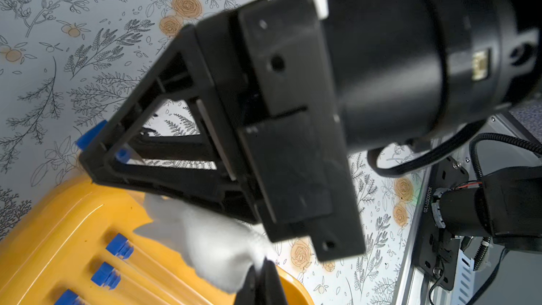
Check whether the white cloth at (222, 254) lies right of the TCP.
No.
